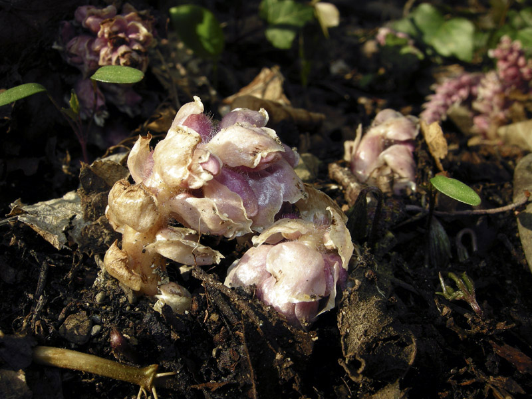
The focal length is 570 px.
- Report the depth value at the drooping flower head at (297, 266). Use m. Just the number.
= 0.158
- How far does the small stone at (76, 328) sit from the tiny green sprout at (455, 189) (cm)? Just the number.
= 11.8
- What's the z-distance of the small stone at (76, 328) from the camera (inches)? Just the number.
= 6.5
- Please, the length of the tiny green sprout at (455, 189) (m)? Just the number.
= 0.016
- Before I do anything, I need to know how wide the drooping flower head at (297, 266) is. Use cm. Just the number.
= 3.7
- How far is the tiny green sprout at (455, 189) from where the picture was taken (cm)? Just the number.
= 17.0
